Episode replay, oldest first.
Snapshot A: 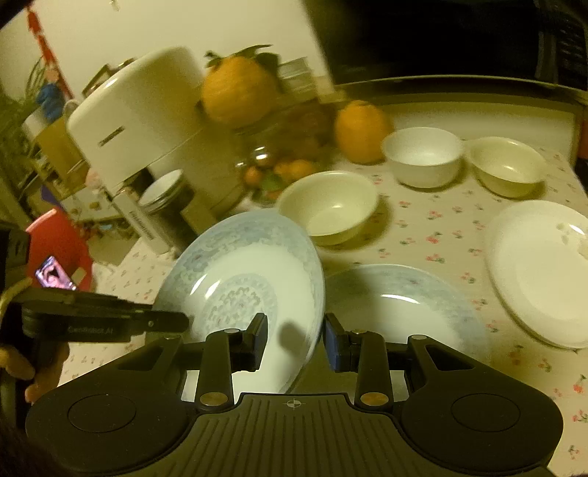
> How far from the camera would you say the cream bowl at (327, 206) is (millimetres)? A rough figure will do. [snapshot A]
Approximately 347 millimeters
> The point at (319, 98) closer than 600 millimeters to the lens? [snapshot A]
Yes
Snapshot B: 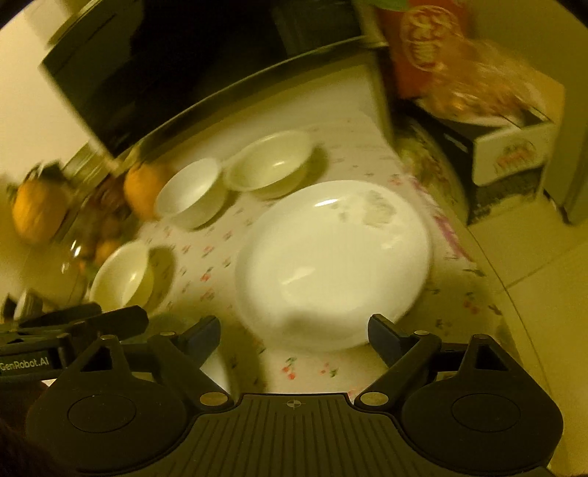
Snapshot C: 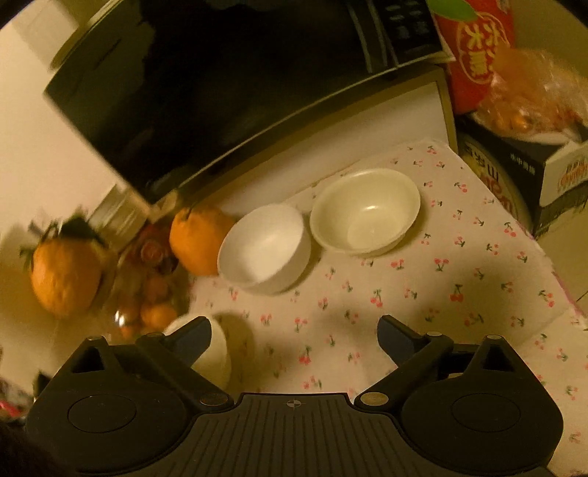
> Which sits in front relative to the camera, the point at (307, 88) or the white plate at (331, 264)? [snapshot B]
The white plate at (331, 264)
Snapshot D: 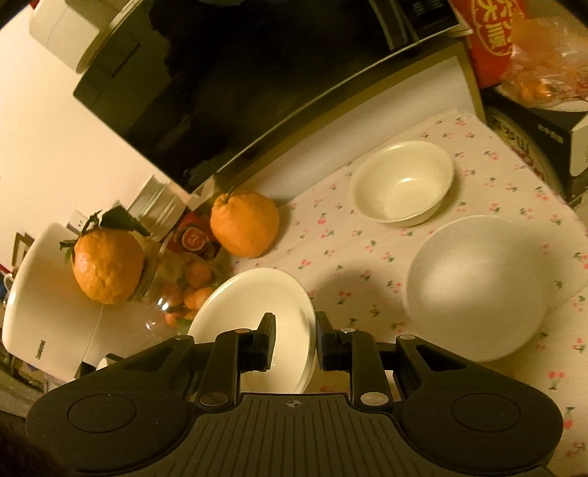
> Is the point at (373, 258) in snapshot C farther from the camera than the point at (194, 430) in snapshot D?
Yes
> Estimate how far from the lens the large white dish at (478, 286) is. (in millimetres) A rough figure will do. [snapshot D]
Approximately 194 millimeters
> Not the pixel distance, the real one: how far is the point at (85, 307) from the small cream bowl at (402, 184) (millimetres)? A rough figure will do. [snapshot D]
Approximately 453 millimeters
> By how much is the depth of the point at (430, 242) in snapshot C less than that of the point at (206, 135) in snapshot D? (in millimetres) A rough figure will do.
53 millimeters
